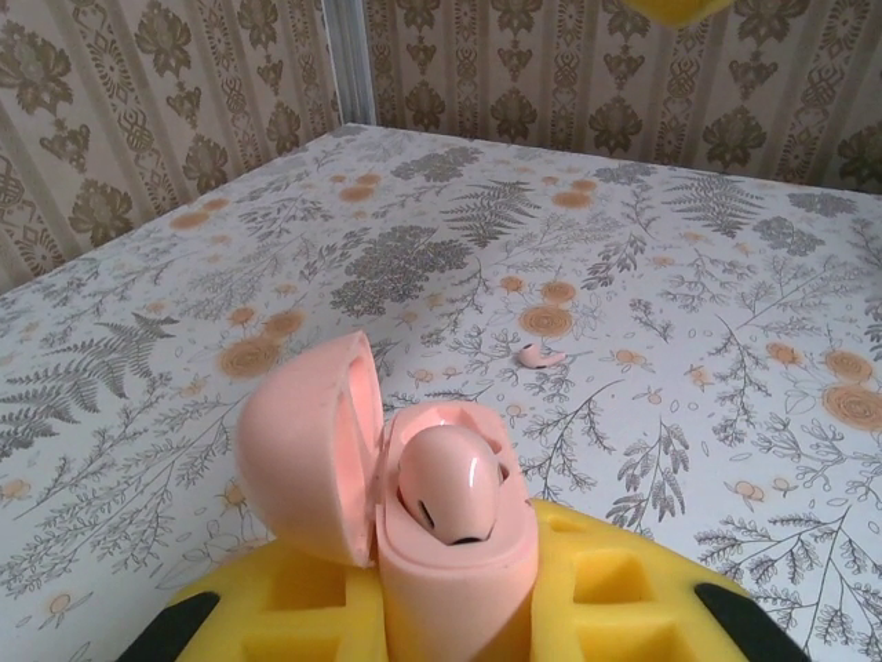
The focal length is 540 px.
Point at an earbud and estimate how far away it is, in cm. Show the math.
Location: (448, 468)
Opposite edges: (450, 425), (450, 544)
Apparent span = 544 - 425 = 119 px
Real span: about 1.4 cm
Distance = focal length * real span / apparent span = 540 * 1.4 / 119 = 6.4 cm
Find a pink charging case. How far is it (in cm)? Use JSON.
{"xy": [317, 451], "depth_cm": 5.7}
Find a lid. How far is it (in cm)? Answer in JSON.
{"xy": [310, 424], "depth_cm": 6.0}
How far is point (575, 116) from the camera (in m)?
0.70
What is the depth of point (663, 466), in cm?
29.7
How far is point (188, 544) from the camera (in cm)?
27.3
